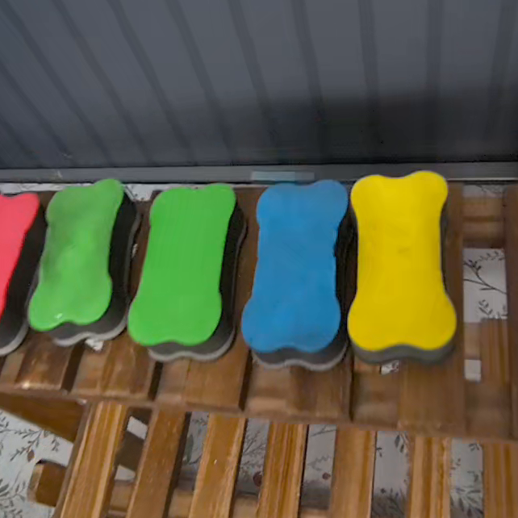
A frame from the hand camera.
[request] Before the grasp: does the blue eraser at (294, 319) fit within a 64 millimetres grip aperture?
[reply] yes
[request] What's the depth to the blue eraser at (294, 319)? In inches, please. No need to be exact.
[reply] 8 inches
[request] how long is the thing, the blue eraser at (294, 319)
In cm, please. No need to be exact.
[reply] 7 centimetres
